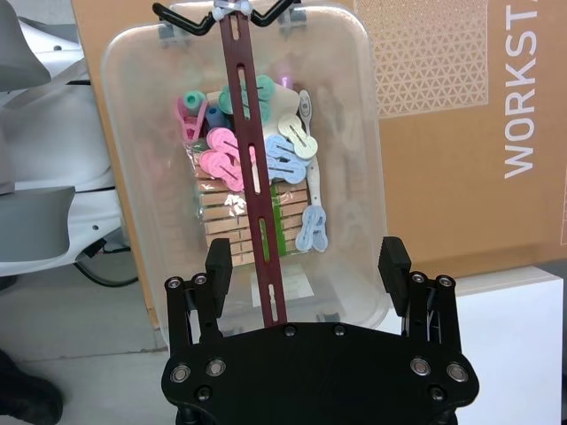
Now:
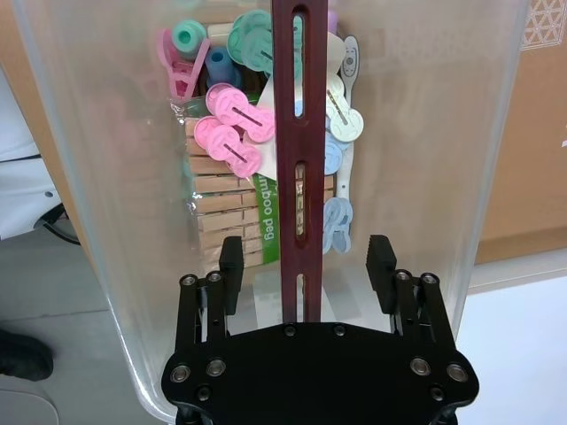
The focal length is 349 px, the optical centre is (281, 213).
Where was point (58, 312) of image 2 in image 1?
[75, 355]
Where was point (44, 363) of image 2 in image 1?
[55, 408]
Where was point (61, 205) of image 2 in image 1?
[101, 240]
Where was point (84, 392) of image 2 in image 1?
out of view
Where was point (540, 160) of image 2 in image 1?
[491, 189]
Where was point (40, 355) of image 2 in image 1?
[52, 399]
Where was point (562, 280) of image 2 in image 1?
[523, 289]
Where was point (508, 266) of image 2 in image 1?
[479, 279]
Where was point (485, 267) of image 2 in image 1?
[460, 280]
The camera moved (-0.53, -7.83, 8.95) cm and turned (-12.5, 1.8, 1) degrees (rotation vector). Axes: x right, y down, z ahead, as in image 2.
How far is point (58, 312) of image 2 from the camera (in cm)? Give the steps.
In image 1: (75, 355)
Lens distortion: small
Corrected for the turn = (75, 355) rotated by (12.5, -1.8, -1) degrees = (75, 277)
Disparity in y = 277 - 312 = -35 px
Pixels from centre = 277 - 213 = 64 px
Depth = (focal length × move down - pixels from centre × move ahead) / disparity = (349 × (-7.83) - 64 × 8.95) / (-35) = (-2732.67 - 572.8) / (-35) = -3305.47 / (-35) = 94.4 cm
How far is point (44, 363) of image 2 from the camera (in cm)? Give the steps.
In image 1: (55, 408)
Lens distortion: small
Corrected for the turn = (55, 408) rotated by (12.5, -1.8, -1) degrees = (63, 324)
Disparity in y = 324 - 363 = -39 px
Pixels from centre = 324 - 213 = 111 px
Depth = (focal length × move down - pixels from centre × move ahead) / disparity = (349 × (-7.83) - 111 × 8.95) / (-39) = (-2732.67 - 993.45) / (-39) = -3726.12 / (-39) = 95.5 cm
